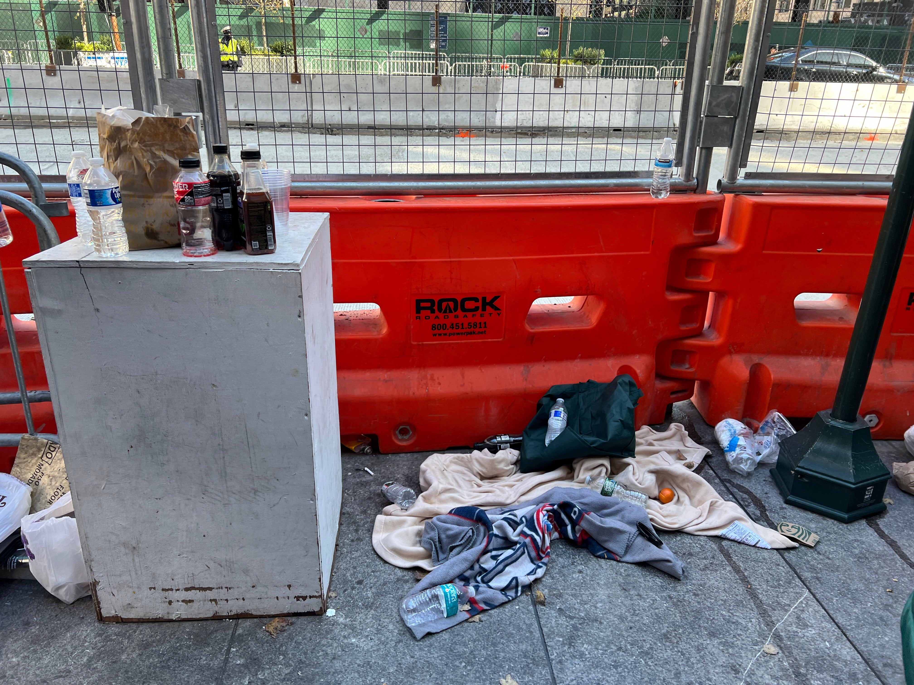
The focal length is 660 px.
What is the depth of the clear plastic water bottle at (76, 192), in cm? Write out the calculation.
Edges: (81, 150), (84, 243)
True size ≈ 36.3 cm
Size in the image = √((84 − 81)² + (243 − 150)²) = 93 px
Distance from the camera = focal length × true size / size in the image = 660 × 36.3 / 93 = 257.6 cm
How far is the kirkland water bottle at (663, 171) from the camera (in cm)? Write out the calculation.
Edges: (667, 137), (659, 198)
True size ≈ 37.3 cm
Size in the image = √((667 − 659)² + (198 − 137)²) = 62 px
Distance from the camera = focal length × true size / size in the image = 660 × 37.3 / 62 = 397.1 cm
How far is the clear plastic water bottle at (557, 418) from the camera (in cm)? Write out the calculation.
Edges: (557, 398), (549, 444)
True size ≈ 26.3 cm
Size in the image = √((557 − 549)² + (444 − 398)²) = 47 px
Distance from the camera = focal length × true size / size in the image = 660 × 26.3 / 47 = 369.3 cm
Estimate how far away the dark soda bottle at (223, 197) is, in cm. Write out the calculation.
Edges: (220, 143), (231, 250)
True size ≈ 38.2 cm
Size in the image = √((231 − 220)² + (250 − 143)²) = 108 px
Distance from the camera = focal length × true size / size in the image = 660 × 38.2 / 108 = 233.4 cm
